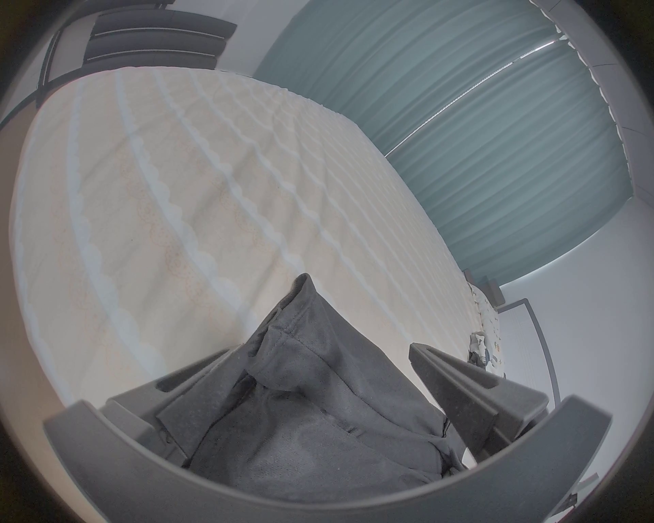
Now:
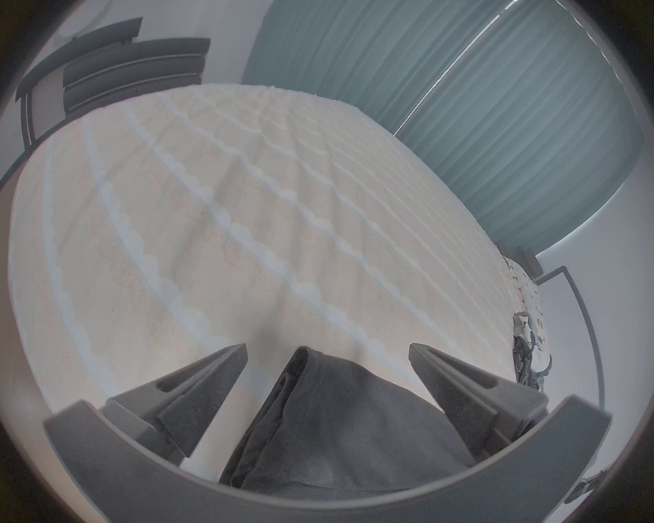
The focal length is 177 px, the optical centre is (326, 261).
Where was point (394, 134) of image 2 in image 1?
[385, 155]
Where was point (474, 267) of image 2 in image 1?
[436, 282]
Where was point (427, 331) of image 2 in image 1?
[385, 318]
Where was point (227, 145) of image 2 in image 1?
[244, 134]
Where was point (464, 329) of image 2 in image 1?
[419, 328]
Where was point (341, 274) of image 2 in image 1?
[321, 255]
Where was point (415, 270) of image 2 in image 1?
[381, 268]
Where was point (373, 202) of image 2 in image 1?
[355, 208]
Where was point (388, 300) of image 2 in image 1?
[355, 284]
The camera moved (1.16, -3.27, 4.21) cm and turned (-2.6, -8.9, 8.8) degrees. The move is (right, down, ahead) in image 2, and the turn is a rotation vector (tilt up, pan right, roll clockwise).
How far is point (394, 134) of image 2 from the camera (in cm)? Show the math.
Match in image 1: (385, 155)
Lens distortion: too large to triangulate
Estimated depth ≈ 112.0 cm
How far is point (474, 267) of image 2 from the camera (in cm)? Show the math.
Match in image 1: (436, 282)
Lens distortion: too large to triangulate
Estimated depth ≈ 43.0 cm
